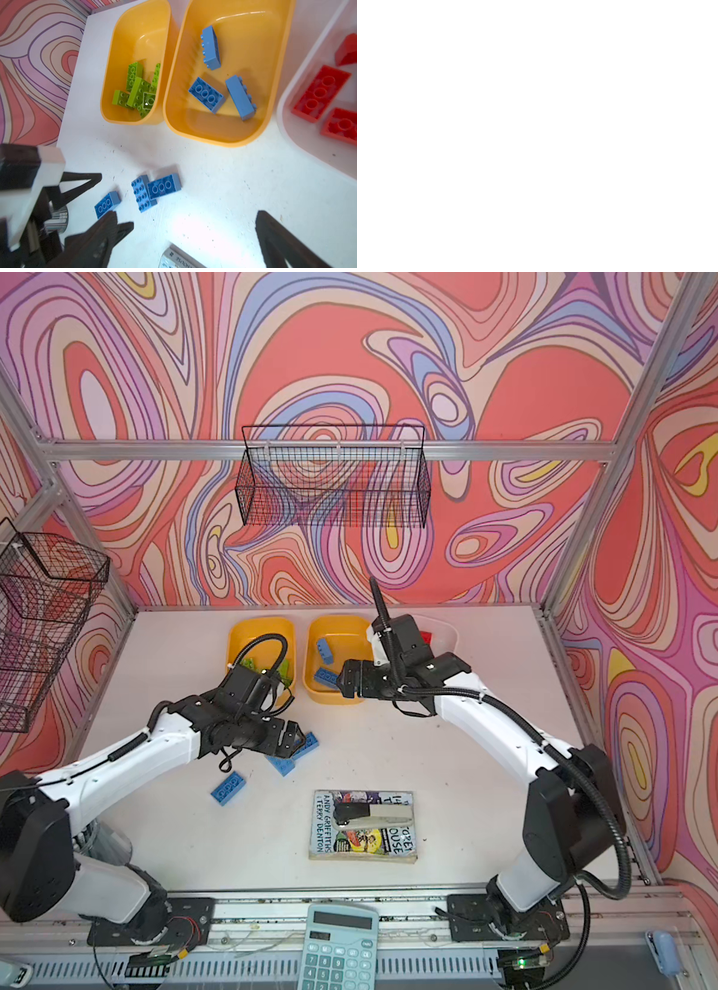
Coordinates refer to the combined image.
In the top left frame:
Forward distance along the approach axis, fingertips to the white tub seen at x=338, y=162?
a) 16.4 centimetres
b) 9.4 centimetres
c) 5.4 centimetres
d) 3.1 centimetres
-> b)
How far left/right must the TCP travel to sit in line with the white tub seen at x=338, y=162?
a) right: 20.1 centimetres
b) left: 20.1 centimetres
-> a)
